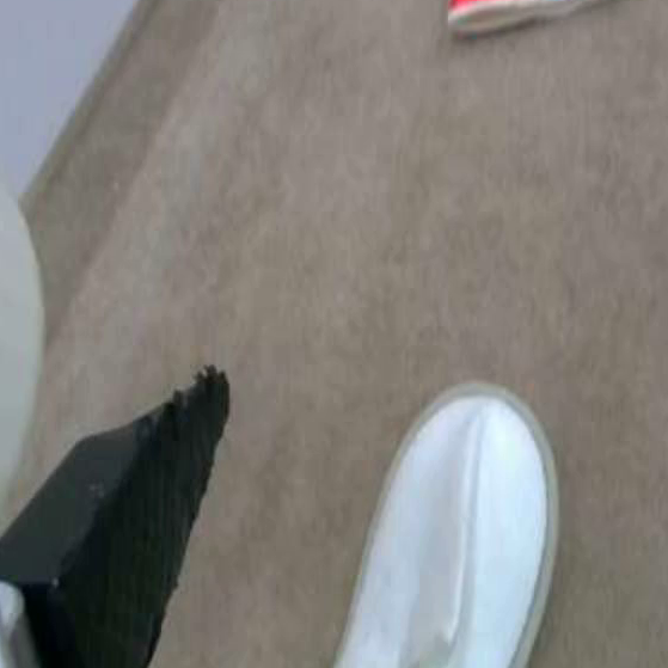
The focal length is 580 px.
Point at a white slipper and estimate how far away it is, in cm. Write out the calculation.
Pixel: (453, 582)
Edge pixels: (362, 565), (539, 622)
Size in pixels = √((539 − 362)² + (622 − 565)²) = 186 px
Actual size ≈ 10.5 cm
Depth = focal length × actual size / size in pixels = 580 × 10.5 / 186 = 32.7 cm
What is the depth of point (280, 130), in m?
0.586
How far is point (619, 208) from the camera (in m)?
0.412
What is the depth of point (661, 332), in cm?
36.4
